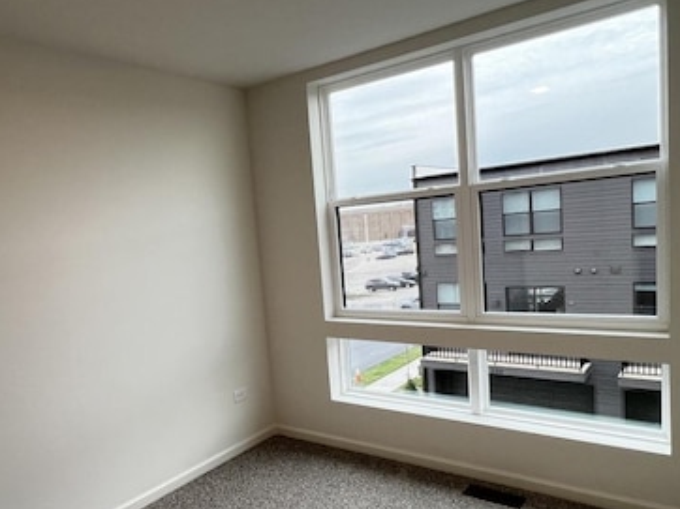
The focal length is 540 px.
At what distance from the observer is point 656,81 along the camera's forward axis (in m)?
2.88

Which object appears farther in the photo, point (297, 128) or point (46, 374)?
point (297, 128)

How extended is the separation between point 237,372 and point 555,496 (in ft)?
6.86

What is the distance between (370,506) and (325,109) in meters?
2.57

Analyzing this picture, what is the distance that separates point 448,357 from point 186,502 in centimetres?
186

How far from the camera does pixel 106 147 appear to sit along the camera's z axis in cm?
297

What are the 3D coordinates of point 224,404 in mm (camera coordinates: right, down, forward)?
(-823, 1060, 3677)

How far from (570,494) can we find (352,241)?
1990 mm

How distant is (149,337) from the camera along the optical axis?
10.3 feet

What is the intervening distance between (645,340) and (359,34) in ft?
7.08

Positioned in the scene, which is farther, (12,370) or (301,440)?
(301,440)

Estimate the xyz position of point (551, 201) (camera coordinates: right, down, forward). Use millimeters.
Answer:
(1114, -271, 3164)

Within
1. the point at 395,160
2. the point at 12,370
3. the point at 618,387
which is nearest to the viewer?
the point at 12,370

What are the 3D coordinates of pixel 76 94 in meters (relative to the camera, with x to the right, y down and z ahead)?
(-1.44, -0.86, 2.82)

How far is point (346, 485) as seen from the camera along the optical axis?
10.7 feet

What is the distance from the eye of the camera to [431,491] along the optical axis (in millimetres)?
3180

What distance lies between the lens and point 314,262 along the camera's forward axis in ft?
12.6

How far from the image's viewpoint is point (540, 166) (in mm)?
3176

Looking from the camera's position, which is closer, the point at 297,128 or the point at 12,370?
the point at 12,370

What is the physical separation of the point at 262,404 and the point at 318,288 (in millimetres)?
1023

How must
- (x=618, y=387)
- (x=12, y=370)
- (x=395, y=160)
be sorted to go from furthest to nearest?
1. (x=395, y=160)
2. (x=618, y=387)
3. (x=12, y=370)

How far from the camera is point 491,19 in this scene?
3.08 meters

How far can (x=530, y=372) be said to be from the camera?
10.9ft
